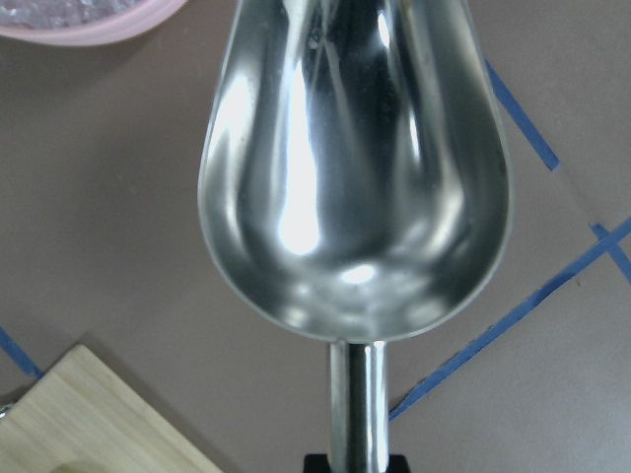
In this image, the depth of the spot at pixel [432, 255] is roughly 5.4 in.
In this image, the depth of the spot at pixel [235, 169] is roughly 5.7 in.
In this image, the depth of the spot at pixel [248, 344] is roughly 13.5 in.
In this image, the depth of the spot at pixel [395, 168] is roughly 5.6 in.
In this image, the depth of the spot at pixel [174, 94] is roughly 12.7 in.
